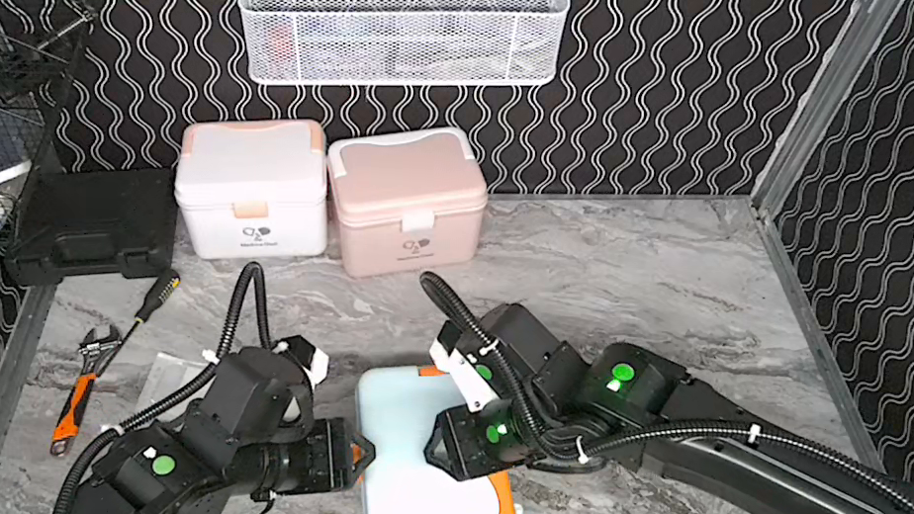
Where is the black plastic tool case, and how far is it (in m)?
(78, 224), 1.132 m
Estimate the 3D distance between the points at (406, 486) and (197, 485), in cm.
28.4
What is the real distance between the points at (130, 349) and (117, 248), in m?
0.154
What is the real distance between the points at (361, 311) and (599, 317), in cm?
35.1
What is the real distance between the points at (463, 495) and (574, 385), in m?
0.231
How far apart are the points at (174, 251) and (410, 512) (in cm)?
61.5
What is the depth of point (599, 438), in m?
0.518
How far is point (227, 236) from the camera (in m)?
1.103
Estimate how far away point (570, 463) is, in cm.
56.4
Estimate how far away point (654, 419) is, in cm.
50.9
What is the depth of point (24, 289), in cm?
116.6
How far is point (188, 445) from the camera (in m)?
0.587
